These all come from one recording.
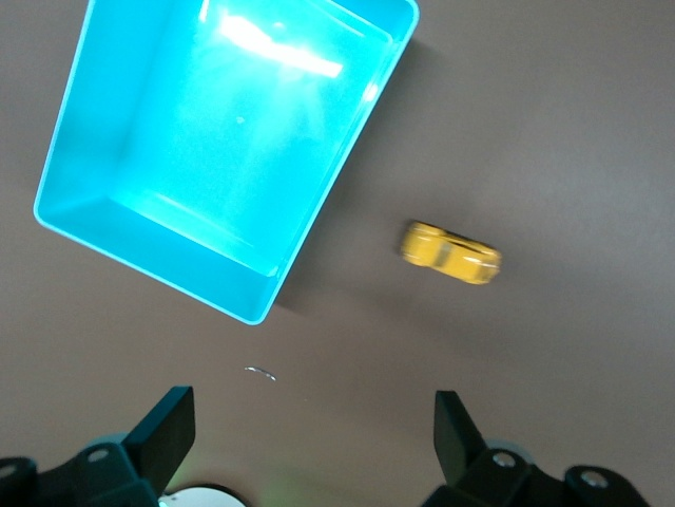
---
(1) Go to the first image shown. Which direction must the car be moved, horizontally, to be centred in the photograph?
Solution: left
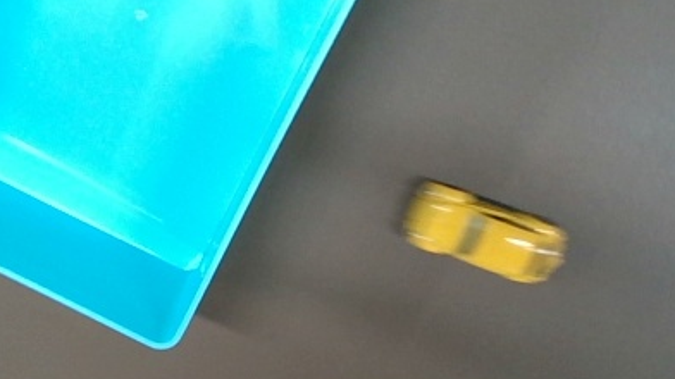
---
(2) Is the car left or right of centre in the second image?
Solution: right
